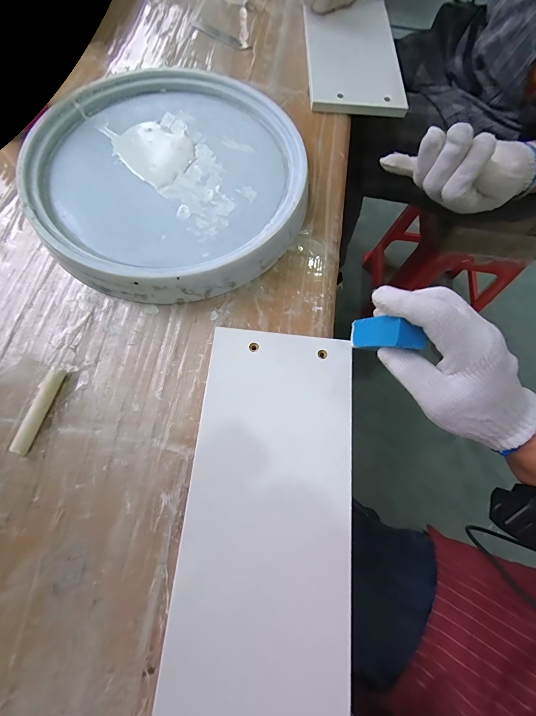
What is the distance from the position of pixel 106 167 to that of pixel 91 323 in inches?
7.13

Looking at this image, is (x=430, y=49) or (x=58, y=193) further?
(x=430, y=49)

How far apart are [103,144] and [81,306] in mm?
197

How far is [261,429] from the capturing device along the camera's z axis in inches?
10.50

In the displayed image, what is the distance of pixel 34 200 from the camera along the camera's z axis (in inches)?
12.19

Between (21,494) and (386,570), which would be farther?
(386,570)

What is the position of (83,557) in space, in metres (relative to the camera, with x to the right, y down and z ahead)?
(-0.142, 0.153, 0.241)

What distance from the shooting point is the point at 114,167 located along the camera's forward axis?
1.132 ft

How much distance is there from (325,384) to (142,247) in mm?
224

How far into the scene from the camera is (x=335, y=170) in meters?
0.382

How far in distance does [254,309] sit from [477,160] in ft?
0.822

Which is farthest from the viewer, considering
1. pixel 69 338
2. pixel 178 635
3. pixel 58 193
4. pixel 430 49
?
pixel 430 49

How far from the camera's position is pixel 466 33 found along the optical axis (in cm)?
54.6

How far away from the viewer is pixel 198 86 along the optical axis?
0.386m

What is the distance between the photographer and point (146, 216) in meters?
0.325

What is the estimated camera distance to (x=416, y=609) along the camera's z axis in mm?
285

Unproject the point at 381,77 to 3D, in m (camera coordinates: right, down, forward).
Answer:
(0.163, -0.403, 0.451)

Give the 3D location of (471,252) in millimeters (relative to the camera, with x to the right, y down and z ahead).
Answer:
(531, -275, 815)

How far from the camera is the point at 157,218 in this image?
32.3cm

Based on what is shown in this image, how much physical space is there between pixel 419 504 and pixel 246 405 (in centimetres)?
96.3

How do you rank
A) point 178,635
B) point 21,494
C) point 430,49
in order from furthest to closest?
point 430,49, point 21,494, point 178,635

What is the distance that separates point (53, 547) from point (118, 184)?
0.347 m

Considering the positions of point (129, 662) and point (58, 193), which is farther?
point (58, 193)
